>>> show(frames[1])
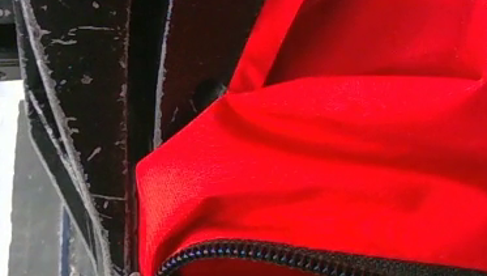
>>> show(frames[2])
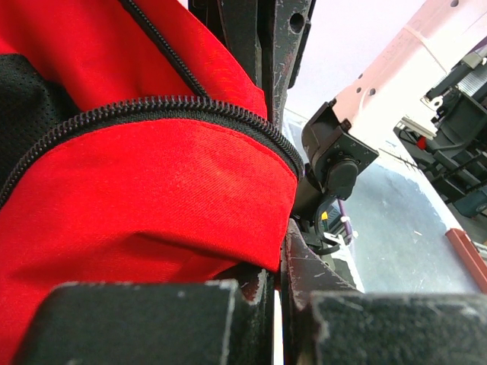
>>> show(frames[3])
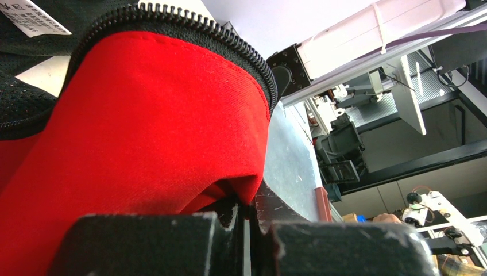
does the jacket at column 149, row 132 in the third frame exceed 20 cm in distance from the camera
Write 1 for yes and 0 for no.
0

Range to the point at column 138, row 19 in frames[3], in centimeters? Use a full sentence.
From where the picture was taken, the point at column 138, row 19 in frames[3] is about 8.1 cm away.

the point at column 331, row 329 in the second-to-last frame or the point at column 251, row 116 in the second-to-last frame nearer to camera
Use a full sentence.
Checking the point at column 331, row 329 in the second-to-last frame against the point at column 251, row 116 in the second-to-last frame, the one with less depth is the point at column 331, row 329 in the second-to-last frame.

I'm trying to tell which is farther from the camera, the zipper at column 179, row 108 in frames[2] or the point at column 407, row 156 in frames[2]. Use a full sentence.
Comparing the point at column 407, row 156 in frames[2] and the zipper at column 179, row 108 in frames[2], the more distant object is the point at column 407, row 156 in frames[2].

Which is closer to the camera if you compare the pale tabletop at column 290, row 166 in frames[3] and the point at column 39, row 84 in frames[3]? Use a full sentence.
From the camera's viewpoint, the closer of the pale tabletop at column 290, row 166 in frames[3] and the point at column 39, row 84 in frames[3] is the point at column 39, row 84 in frames[3].

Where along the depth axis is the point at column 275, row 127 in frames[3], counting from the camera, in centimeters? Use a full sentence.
The scene depth at the point at column 275, row 127 in frames[3] is 63.7 cm.

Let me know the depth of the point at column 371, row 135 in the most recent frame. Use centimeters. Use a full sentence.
From the lens, the point at column 371, row 135 in the most recent frame is about 454.8 cm away.

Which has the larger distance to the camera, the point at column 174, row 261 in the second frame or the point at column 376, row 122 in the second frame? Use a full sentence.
Of the point at column 174, row 261 in the second frame and the point at column 376, row 122 in the second frame, the camera is farther from the point at column 376, row 122 in the second frame.

